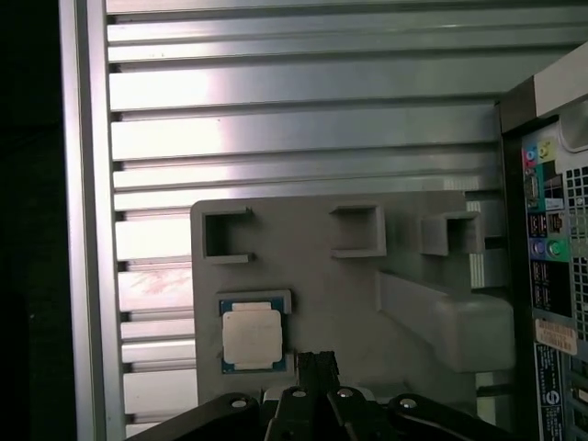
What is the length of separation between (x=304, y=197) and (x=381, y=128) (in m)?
0.085

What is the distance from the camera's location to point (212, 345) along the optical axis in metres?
0.279

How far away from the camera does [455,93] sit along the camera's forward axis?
0.296 metres

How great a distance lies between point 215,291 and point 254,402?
180mm

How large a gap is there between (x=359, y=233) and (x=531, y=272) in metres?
0.134

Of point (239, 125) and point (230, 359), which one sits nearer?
point (230, 359)

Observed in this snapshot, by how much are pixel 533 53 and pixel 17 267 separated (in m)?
1.344

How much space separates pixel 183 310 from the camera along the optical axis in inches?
11.26

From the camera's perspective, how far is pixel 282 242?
283 millimetres

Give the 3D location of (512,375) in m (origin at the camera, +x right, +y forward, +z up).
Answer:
(0.176, 0.289, -0.120)

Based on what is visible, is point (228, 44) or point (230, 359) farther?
point (228, 44)

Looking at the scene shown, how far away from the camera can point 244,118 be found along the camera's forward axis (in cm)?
29.1

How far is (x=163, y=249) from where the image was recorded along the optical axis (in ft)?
0.942

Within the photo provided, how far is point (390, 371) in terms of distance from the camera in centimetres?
28.3

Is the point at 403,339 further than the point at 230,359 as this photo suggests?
Yes

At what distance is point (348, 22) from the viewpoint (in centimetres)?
29.6

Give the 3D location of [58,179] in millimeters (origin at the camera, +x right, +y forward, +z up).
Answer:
(-719, 1106, 141)
